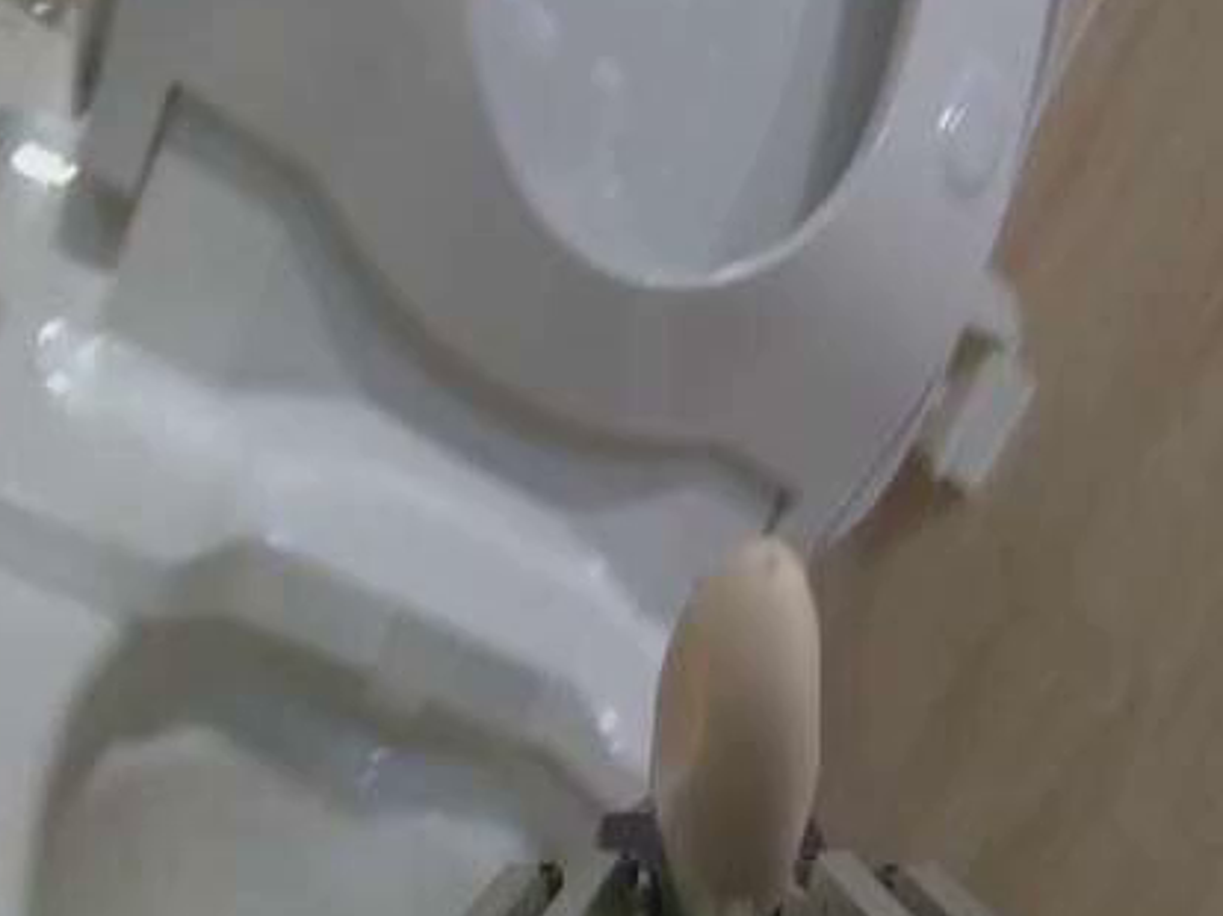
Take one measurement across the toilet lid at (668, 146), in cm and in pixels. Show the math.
Real size ≈ 38.0 cm
Opposite edges: (98, 80), (1005, 185)
Size in the image = sqrt((1005 - 98)^2 + (185 - 80)^2) = 913 px
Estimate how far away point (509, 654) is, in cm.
46.9
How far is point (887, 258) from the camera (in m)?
0.44
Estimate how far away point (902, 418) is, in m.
0.48
